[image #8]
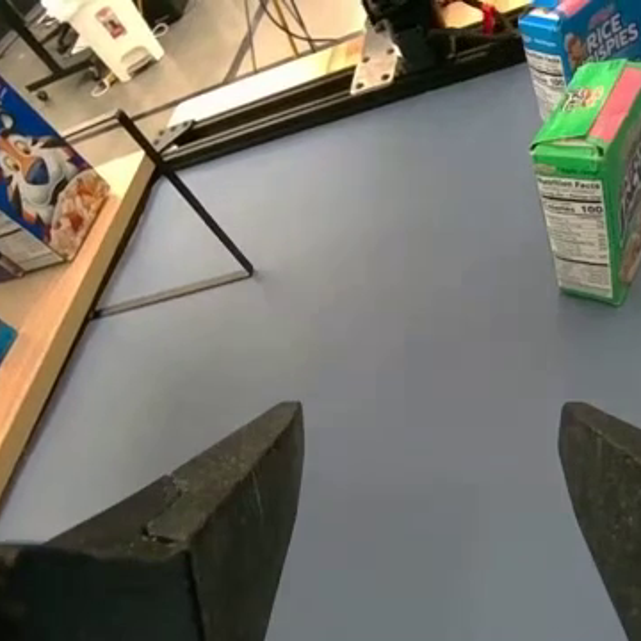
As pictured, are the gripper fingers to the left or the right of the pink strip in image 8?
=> left
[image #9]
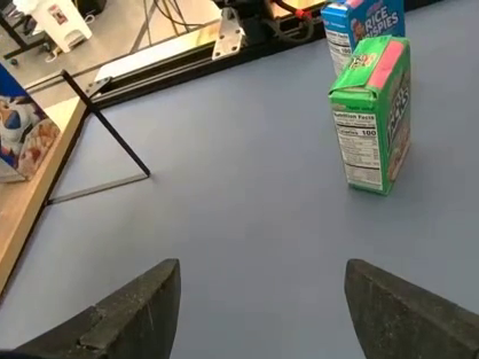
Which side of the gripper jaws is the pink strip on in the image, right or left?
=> right
